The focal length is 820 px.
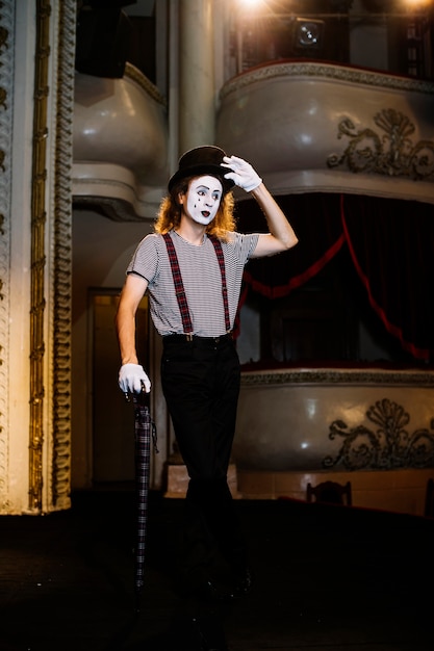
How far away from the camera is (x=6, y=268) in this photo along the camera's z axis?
5.09 m

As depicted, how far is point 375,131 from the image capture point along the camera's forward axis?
8062 mm

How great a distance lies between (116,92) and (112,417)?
3.67 m

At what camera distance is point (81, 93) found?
7.74 meters

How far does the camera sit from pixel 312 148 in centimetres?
792

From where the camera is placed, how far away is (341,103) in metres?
7.98

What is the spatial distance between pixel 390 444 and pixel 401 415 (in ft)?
0.98

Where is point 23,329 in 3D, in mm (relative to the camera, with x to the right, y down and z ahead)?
(-1207, 23, 5098)

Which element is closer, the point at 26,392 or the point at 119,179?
the point at 26,392

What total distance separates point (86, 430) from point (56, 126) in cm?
411

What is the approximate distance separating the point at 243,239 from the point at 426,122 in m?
5.87

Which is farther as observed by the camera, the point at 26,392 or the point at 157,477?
the point at 157,477

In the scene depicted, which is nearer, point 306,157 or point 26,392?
point 26,392

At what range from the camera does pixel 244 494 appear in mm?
7605

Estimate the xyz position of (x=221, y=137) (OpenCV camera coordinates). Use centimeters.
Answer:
(4, -190, 829)

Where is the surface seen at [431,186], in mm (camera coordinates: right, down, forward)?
(2219, -1438, 8461)

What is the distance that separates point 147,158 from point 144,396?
5.96 meters

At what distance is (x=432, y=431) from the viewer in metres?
7.87

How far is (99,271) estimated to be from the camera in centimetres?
882

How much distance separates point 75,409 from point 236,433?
6.23ft

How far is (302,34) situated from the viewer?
29.4 feet
